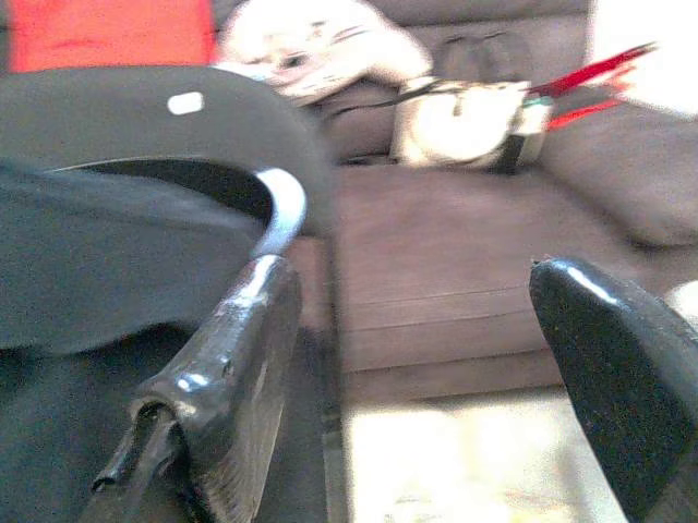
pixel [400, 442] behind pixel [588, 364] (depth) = 0.828 m
